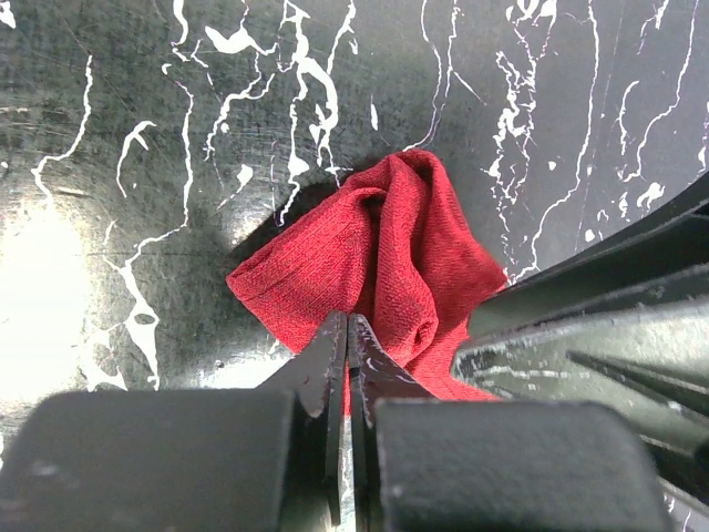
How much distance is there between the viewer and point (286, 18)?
0.533 ft

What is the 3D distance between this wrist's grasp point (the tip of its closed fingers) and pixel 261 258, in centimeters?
4.0

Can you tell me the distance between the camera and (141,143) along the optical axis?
151 millimetres

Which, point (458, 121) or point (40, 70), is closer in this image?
point (40, 70)

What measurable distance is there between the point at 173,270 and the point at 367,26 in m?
0.124

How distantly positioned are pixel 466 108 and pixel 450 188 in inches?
2.23

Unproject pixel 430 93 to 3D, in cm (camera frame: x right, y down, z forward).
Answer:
(3.3, -7.8, 19.0)

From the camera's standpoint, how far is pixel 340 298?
15.4 centimetres

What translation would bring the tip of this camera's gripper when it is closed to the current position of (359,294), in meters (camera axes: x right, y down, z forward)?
(0.003, -0.011, 0.007)

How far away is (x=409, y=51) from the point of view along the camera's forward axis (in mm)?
183

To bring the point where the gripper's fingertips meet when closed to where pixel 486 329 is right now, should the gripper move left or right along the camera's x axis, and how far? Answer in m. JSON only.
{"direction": "right", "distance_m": 0.049}

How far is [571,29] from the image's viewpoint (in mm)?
213

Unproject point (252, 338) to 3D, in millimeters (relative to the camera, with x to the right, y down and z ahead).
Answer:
(-42, 28, 176)

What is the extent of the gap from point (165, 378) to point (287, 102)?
0.117m

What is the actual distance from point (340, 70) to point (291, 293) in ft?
0.303

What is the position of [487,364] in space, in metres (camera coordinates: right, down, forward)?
(0.039, 0.028, 0.128)

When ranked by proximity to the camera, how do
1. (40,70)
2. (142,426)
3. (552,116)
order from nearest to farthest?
(142,426), (40,70), (552,116)

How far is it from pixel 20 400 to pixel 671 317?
0.199 metres

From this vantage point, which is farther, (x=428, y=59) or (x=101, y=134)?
(x=428, y=59)

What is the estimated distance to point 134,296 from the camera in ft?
0.516

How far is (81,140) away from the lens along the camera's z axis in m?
0.144

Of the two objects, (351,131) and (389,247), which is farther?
(351,131)

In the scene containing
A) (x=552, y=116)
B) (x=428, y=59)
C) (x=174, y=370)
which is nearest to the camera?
(x=174, y=370)

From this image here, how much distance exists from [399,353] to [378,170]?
0.232 ft

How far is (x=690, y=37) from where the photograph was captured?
0.246 m

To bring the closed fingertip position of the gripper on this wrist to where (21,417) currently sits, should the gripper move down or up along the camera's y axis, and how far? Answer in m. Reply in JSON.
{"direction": "down", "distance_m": 0.032}

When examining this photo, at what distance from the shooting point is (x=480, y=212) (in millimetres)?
209
